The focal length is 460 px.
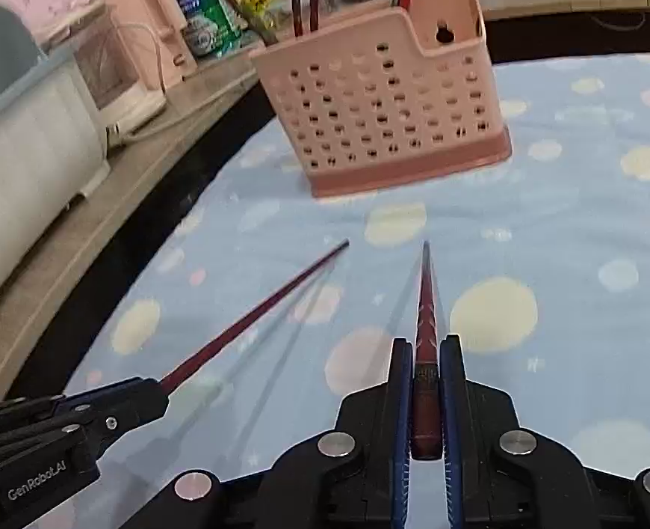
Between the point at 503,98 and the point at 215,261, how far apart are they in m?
0.327

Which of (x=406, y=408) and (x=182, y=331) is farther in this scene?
(x=182, y=331)

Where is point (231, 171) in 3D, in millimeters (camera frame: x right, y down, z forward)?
(-115, -109, 549)

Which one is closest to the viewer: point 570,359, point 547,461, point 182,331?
point 547,461

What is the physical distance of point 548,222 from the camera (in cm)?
28.2

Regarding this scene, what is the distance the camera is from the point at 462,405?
86mm

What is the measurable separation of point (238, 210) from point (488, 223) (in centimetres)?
26.3

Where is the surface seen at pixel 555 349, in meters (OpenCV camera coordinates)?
(0.120, 0.046, 0.220)

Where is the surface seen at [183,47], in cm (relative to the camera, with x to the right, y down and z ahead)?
(-29.3, -40.6, 80.2)

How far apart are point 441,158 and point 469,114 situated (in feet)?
0.146

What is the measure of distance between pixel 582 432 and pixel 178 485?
0.187 metres

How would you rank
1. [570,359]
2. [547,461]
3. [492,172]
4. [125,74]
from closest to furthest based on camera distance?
[547,461]
[570,359]
[492,172]
[125,74]

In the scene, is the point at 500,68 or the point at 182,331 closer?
the point at 182,331

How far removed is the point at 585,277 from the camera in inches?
9.43

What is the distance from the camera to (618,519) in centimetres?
5.6

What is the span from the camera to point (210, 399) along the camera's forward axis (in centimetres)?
30.5

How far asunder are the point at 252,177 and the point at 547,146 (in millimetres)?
315

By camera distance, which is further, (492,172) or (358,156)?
(358,156)

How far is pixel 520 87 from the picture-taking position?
1.408 ft

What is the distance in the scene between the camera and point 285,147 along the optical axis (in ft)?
1.767

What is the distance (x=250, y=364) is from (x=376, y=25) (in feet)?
0.825

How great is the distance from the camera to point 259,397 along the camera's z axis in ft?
0.947

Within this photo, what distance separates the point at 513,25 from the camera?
0.633 m
